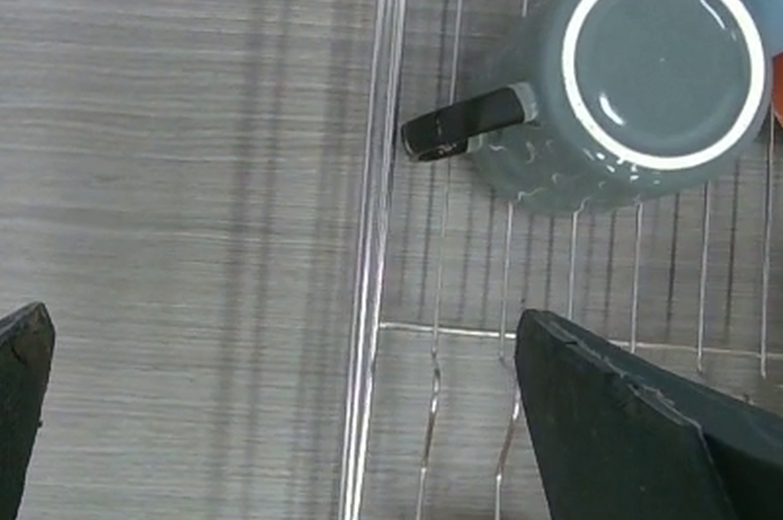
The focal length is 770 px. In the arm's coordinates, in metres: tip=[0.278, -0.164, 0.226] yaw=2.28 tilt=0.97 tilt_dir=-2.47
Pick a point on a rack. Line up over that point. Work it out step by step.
Rack: at (770, 280)
Going straight down, the gripper lands at: (275, 313)
Error right in the picture ≈ 0.239 m
Error up in the picture ≈ 0.015 m
Picture right, in the arm's axes = (cos(yaw), sin(yaw)) = (cos(2.28), sin(2.28)) = (-0.651, 0.759)
Picture up, in the arm's axes = (-sin(yaw), cos(yaw)) = (-0.759, -0.651)
Move = error right × picture right + error up × picture up = 0.239 × (-0.651, 0.759) + 0.015 × (-0.759, -0.651) = (-0.167, 0.172) m
Target = tip + move = (0.278, -0.164) + (-0.167, 0.172) = (0.111, 0.008) m
Distance to move = √((-0.167)² + 0.172²) = 0.240 m
Already lined up (within 0.02 m)? 0.240 ≥ 0.02, so no
